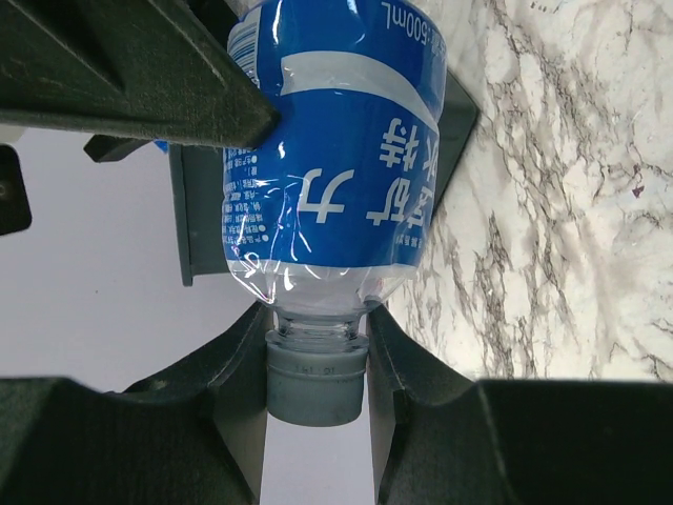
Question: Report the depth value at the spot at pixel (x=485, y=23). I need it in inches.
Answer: Somewhere near 18.7 in.

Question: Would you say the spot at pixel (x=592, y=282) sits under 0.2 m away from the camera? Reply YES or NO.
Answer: NO.

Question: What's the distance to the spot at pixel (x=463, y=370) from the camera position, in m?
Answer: Close to 0.527 m.

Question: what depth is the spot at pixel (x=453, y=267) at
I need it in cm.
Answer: Somewhere near 54.7 cm.

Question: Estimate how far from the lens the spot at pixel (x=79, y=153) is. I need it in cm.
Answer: 70.5 cm.

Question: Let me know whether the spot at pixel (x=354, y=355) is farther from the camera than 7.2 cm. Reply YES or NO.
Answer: YES.

